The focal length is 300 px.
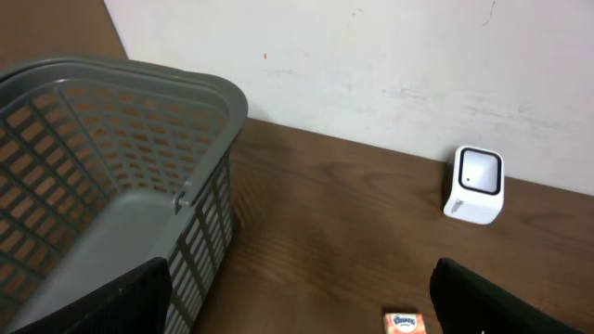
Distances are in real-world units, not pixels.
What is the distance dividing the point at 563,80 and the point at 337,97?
0.370m

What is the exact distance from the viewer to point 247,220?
1.791 ft

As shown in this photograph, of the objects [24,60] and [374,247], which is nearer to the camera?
[24,60]

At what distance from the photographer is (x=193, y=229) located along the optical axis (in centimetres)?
30.2

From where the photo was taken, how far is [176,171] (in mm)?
492

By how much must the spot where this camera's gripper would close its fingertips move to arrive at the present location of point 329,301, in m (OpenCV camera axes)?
(0.047, 0.172, 0.365)

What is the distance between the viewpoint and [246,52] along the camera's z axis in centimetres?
60.5

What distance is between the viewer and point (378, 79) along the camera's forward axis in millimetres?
563

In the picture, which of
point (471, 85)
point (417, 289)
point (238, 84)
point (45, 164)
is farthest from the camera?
point (238, 84)

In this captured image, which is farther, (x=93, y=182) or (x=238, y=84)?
(x=238, y=84)

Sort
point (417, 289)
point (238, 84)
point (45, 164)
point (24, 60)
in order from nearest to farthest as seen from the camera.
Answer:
point (24, 60), point (45, 164), point (417, 289), point (238, 84)

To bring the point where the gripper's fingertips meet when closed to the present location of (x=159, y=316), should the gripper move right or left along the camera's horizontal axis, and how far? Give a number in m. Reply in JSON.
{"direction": "left", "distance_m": 0.041}

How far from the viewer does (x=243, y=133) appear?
0.694 m

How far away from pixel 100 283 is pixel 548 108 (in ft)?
2.562

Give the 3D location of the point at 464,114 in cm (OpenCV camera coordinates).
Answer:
(31.2, -10.0, 56.4)

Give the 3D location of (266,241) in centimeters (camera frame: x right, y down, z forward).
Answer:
(-5.5, 12.8, 52.0)

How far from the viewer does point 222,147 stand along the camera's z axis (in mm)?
286

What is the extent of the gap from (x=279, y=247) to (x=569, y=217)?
22.18 inches

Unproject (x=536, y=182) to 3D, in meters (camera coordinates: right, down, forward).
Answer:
(0.503, 0.031, 0.630)

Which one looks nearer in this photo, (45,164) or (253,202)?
(45,164)

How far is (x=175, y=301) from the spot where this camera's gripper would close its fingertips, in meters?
0.256

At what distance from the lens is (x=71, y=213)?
464 mm

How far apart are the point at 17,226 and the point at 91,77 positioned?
21.1cm

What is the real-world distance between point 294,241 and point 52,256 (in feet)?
1.215

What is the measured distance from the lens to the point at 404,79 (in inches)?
21.55

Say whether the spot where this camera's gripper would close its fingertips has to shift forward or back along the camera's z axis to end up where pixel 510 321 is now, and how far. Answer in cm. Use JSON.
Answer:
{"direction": "back", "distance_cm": 3.6}

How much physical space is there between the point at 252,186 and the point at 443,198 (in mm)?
378
